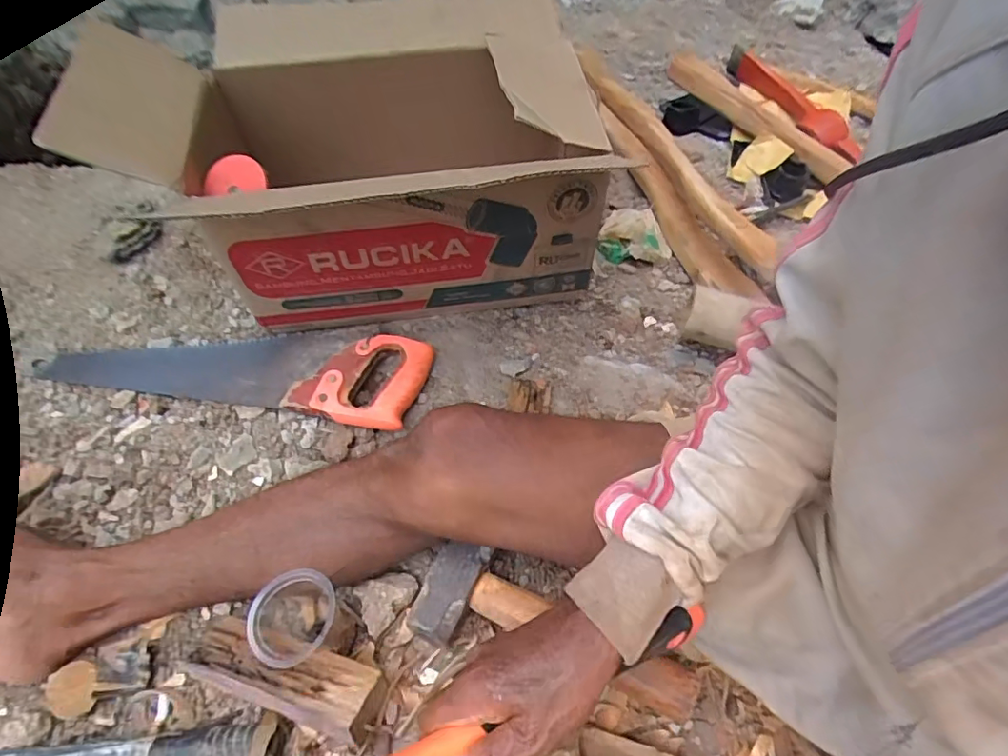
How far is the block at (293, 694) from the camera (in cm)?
44.1
